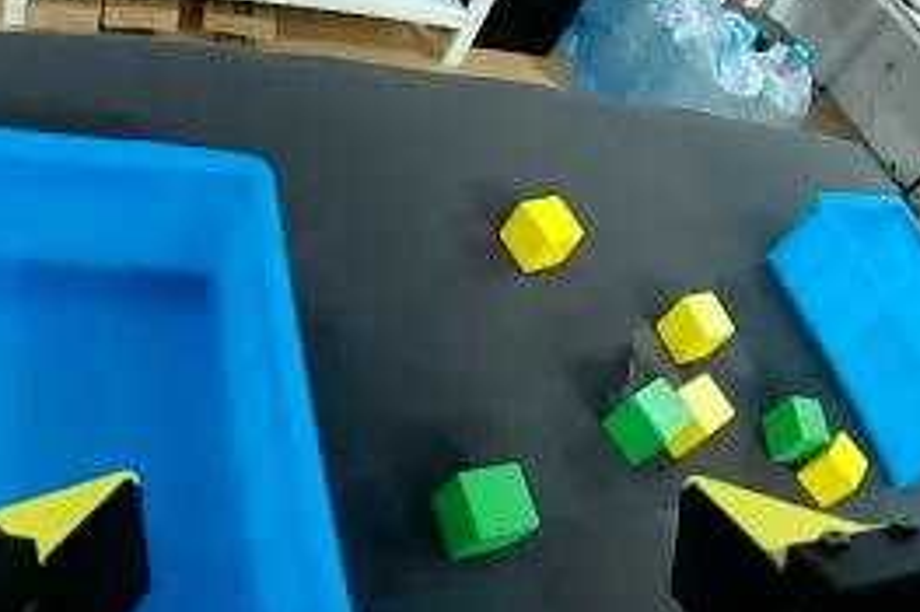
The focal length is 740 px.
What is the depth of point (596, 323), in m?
0.41
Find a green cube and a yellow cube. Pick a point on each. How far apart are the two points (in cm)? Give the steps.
Green cube: pixel (487, 508), depth ≈ 28.1 cm
Yellow cube: pixel (540, 236), depth ≈ 41.0 cm
Difference across the image ≈ 11.5 cm
Depth difference = 41.0 − 28.1 = 12.9 cm
Straight-line distance = √(difference across the image² + depth difference²) = √(11.5² + 12.9²) = 17.3 cm
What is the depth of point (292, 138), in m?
0.41
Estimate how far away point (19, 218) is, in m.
0.28
